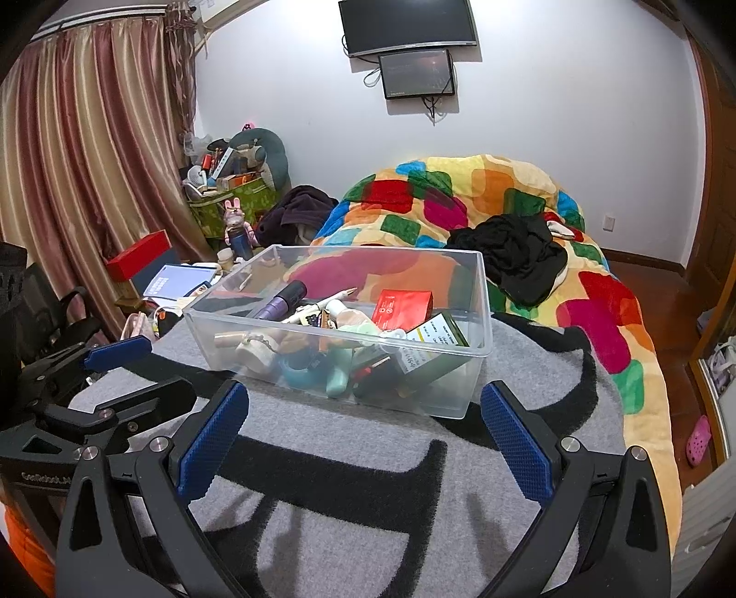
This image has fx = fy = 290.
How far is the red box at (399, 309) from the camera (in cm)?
29.0
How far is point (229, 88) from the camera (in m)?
1.454
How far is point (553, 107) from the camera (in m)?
1.017
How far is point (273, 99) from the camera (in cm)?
147.7
